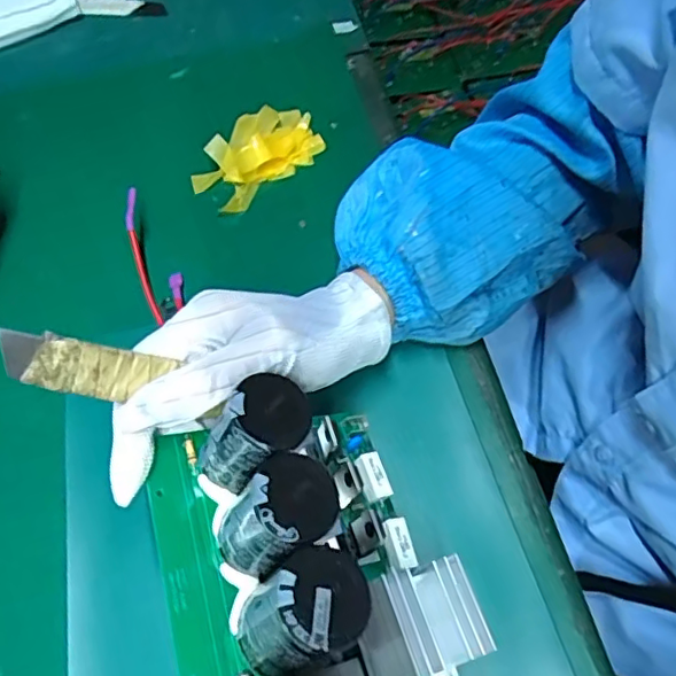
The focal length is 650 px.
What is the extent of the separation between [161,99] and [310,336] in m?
0.31

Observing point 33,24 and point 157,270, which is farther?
point 33,24

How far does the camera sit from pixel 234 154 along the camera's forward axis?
16.86 inches

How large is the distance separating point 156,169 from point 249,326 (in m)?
0.29

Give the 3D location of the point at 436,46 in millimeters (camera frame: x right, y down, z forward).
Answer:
(149, -440, 951)

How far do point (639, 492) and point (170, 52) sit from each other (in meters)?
0.46

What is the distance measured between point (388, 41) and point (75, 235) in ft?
2.11

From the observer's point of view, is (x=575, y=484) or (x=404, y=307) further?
(x=575, y=484)

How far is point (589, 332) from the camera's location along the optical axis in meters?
0.43

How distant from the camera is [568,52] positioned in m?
0.35

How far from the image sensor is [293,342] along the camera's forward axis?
0.921 feet

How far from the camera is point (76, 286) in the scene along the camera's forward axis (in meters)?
0.55

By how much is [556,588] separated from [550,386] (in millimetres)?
163

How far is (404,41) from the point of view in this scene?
3.164 ft

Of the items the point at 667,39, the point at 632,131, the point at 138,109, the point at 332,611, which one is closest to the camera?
the point at 332,611

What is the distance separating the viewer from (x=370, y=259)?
339mm

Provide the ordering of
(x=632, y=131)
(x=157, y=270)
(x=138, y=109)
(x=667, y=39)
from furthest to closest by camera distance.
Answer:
1. (x=138, y=109)
2. (x=157, y=270)
3. (x=632, y=131)
4. (x=667, y=39)

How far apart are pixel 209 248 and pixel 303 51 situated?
7.71 inches

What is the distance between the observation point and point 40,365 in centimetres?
24.0

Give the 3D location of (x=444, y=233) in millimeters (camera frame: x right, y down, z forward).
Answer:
(55, -54, 330)

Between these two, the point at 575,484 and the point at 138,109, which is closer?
the point at 575,484

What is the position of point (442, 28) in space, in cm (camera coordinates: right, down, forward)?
(16.2, -48.1, 97.6)

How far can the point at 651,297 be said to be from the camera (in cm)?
28.7
